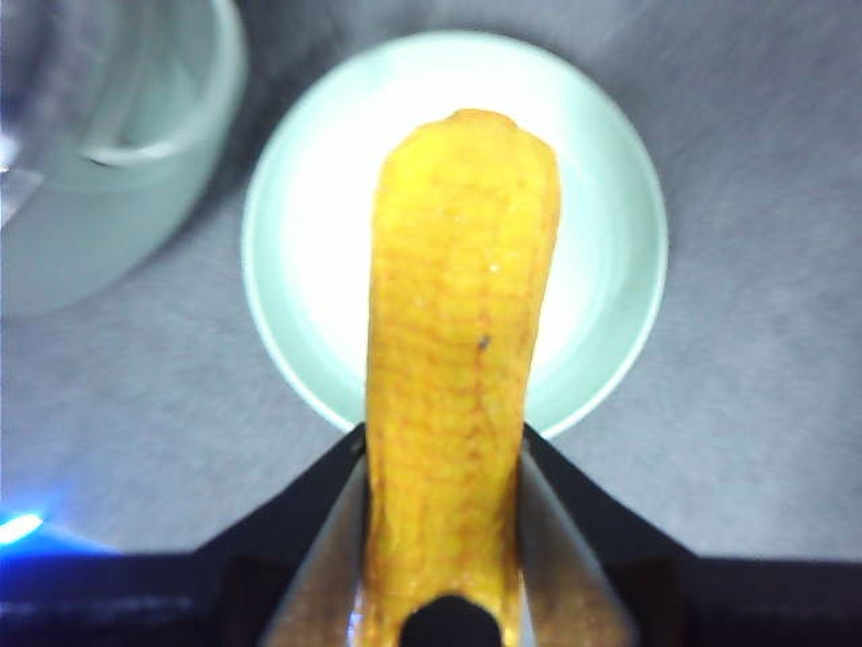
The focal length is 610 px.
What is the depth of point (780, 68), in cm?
30.7
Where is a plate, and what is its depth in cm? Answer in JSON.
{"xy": [306, 228], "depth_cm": 31.0}
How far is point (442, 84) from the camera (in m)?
0.29
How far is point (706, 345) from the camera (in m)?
0.32
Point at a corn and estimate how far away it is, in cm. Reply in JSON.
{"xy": [468, 192], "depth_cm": 10.0}
